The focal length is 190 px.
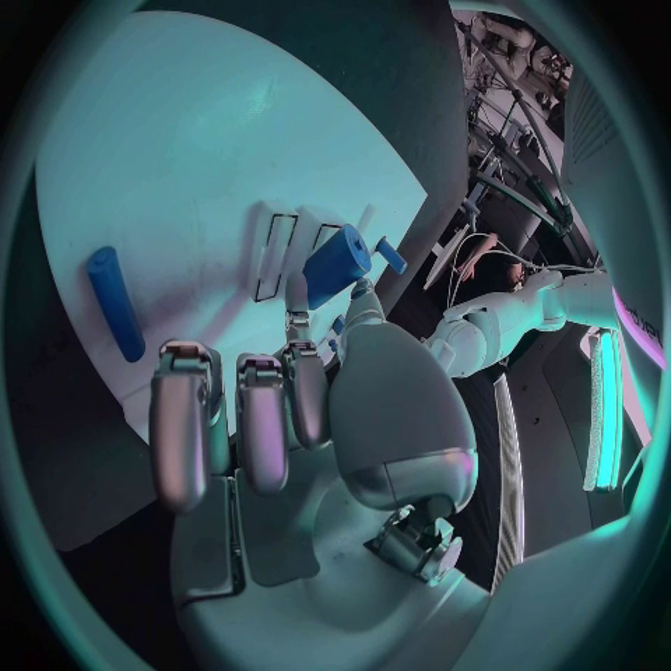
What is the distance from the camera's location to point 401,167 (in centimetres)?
16.3

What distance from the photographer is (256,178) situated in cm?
8.2

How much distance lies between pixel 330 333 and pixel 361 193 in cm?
19.9

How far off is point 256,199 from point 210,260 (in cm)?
3.9

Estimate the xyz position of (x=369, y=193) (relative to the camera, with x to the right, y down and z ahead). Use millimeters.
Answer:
(38, -107, 158)

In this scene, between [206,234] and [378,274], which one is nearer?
[206,234]

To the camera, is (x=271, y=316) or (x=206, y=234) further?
(x=271, y=316)

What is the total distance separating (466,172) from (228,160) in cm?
54.1

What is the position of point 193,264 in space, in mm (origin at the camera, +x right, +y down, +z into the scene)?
(-76, -31, 86)

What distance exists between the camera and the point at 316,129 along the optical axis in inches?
3.31

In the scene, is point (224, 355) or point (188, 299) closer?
point (188, 299)

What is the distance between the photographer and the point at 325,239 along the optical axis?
0.415 feet

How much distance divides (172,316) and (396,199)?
24.0cm

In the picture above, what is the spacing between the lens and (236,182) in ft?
0.250

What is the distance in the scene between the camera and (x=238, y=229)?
0.095m

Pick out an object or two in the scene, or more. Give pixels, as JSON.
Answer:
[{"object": "blue rod", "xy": [115, 302]}, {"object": "blue block", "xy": [336, 264]}]

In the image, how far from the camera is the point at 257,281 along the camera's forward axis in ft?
0.388

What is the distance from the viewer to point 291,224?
0.344 feet
